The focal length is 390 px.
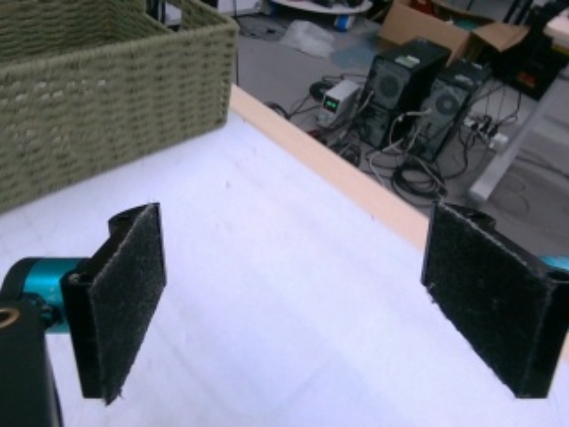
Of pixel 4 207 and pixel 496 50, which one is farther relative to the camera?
pixel 496 50

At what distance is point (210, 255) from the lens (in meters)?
0.32

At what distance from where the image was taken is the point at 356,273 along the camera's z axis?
0.34 meters

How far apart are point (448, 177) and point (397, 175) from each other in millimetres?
243

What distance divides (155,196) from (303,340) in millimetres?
188

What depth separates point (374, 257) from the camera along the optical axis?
358mm

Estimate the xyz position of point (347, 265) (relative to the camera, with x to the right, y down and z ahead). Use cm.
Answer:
(5.4, 4.6, 34.3)

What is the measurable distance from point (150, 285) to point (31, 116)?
26.0cm

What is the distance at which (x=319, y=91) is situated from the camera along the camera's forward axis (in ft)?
6.54

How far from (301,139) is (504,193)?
4.793ft

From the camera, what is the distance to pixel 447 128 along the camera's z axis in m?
1.58

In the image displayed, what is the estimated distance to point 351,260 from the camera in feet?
1.14

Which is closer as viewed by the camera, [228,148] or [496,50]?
[228,148]

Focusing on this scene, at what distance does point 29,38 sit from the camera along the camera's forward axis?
18.24 inches

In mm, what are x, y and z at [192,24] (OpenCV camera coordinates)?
(-101, -208, 416)

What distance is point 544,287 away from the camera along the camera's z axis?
6.8 cm

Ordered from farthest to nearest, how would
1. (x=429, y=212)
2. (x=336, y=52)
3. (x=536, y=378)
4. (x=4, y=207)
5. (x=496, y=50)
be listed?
(x=336, y=52) → (x=496, y=50) → (x=429, y=212) → (x=4, y=207) → (x=536, y=378)
